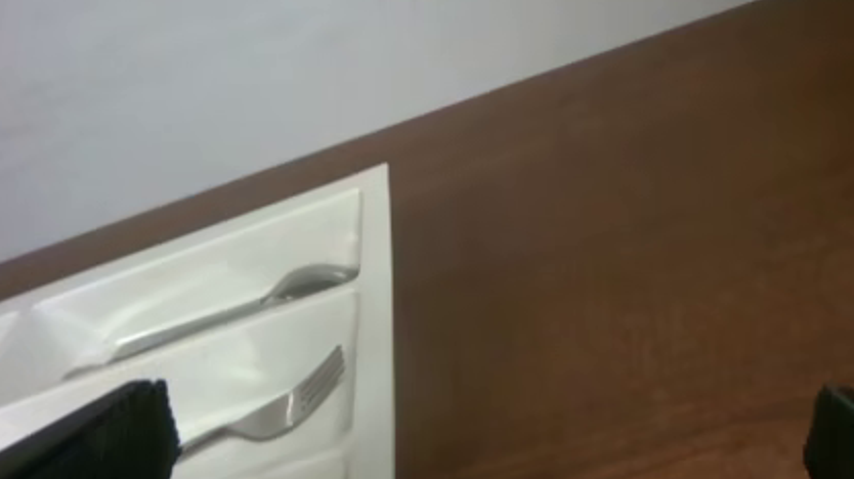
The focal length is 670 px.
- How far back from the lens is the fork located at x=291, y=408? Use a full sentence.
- Along the camera's viewing axis, the fork located at x=291, y=408 is 0.346 m out.
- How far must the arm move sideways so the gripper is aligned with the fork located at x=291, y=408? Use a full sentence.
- The arm's lateral step to align the jaws with the fork located at x=291, y=408 is 0.102 m left.
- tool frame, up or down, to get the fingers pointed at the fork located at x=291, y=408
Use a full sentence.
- In the tool frame, pointing straight at the fork located at x=291, y=408 requires the gripper to move down.
